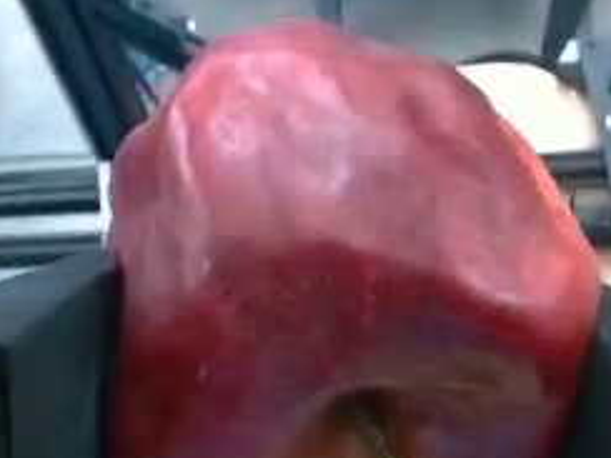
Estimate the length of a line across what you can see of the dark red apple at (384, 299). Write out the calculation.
Physical size: about 4.8 cm
Opposite edges: (125, 297), (598, 301)
Size in pixels = sqrt((598 - 125)^2 + (301 - 297)^2) = 473 px
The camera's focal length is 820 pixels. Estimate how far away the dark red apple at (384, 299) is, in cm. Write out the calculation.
Depth = focal length * physical size / size in pixels = 820 * 4.8 / 473 = 8.3 cm
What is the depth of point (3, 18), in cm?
270.2
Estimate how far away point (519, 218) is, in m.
0.081
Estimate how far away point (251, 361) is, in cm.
8.0
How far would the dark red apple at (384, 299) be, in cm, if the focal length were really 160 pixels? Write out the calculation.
Depth = focal length * physical size / size in pixels = 160 * 4.8 / 473 = 1.6 cm
